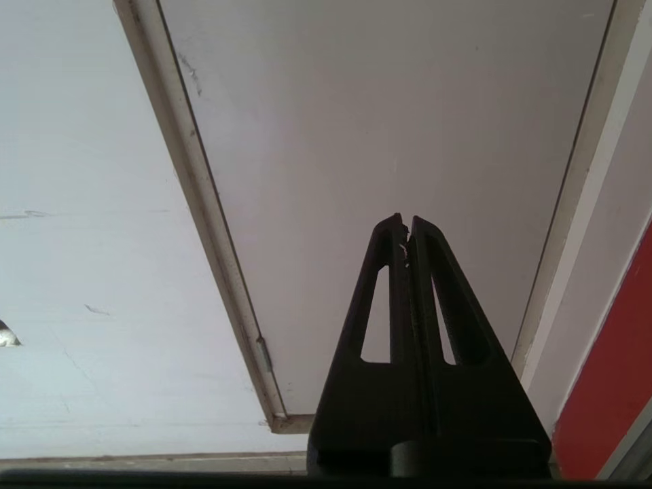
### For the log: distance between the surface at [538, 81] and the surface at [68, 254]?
Looks like 28.5 in.

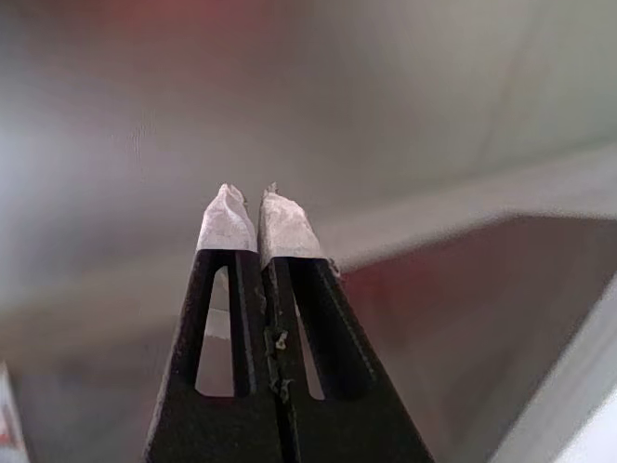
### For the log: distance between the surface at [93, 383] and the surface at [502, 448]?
Looks like 18.7 in.

